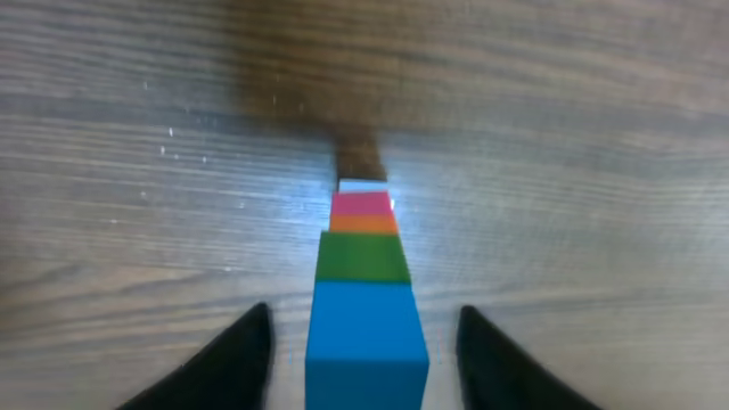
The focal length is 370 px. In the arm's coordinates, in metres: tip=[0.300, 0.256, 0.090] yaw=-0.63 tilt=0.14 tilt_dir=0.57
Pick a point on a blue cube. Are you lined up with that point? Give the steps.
Blue cube: at (368, 363)
Where the gripper would land: (363, 323)
Error right in the picture ≈ 0.000 m
Error up in the picture ≈ 0.006 m (as if seen from straight overhead; perspective puts the point's pixel below the landing spot)
Picture right, in the arm's axes = (cos(yaw), sin(yaw)) = (cos(-0.63), sin(-0.63)) = (0.808, -0.589)
Picture up, in the arm's axes = (-sin(yaw), cos(yaw)) = (0.589, 0.808)
Move = error right × picture right + error up × picture up = 0.000 × (0.808, -0.589) + 0.006 × (0.589, 0.808) = (0.004, 0.005) m
Goal = tip + move = (0.300, 0.256) + (0.004, 0.005) = (0.304, 0.261) m
Length of the move = √(0.004² + 0.005²) = 0.006 m
Lined up (within 0.02 m)? 0.006 < 0.02, so yes
